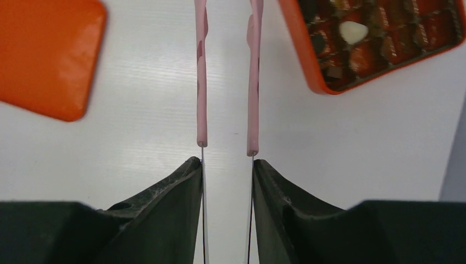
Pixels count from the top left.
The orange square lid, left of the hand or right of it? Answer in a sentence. The side of the gripper that the orange square lid is on is the left.
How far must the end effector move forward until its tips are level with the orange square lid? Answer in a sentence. Depth-wise, along the approach, the orange square lid lies in front of the fingers by 24.7 centimetres.
